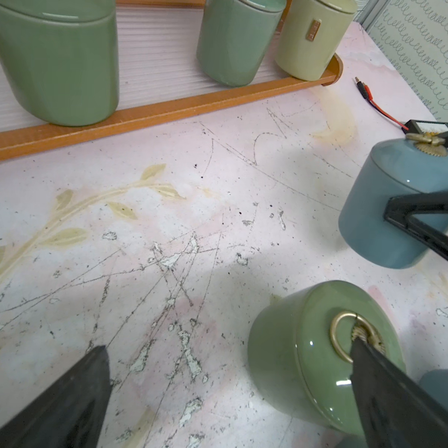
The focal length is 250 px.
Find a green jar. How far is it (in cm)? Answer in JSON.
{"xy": [54, 39], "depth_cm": 14.7}
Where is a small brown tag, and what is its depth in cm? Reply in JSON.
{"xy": [316, 22], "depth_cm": 30.1}
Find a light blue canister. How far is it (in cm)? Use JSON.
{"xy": [400, 171], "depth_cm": 17.3}
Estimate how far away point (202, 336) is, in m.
0.189
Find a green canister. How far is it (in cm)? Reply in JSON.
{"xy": [238, 25], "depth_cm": 24.9}
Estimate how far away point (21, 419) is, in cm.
6.1
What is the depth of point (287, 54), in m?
0.340
